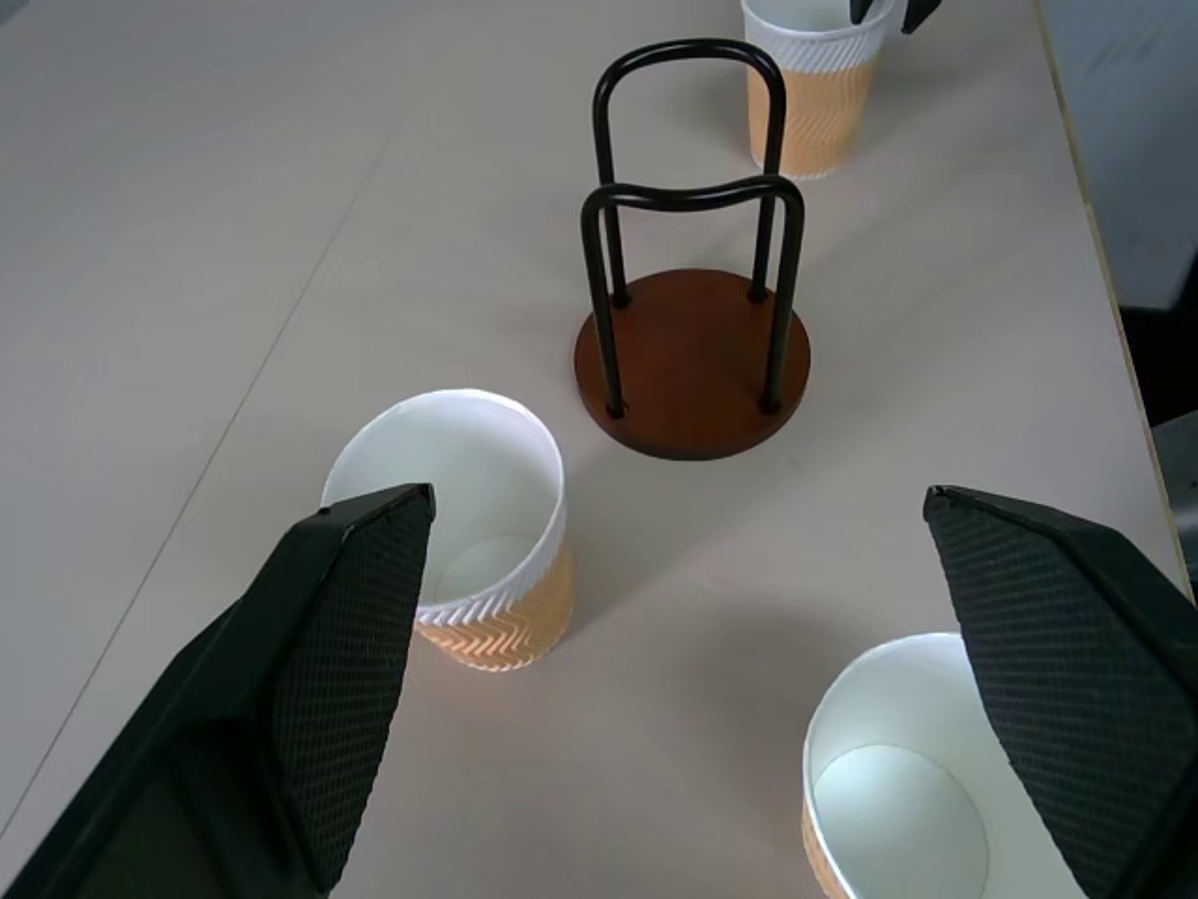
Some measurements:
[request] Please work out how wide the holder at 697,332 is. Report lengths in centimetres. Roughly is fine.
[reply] 7
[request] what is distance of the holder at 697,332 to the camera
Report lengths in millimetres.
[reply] 334
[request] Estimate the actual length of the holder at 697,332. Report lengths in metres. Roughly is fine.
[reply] 0.15
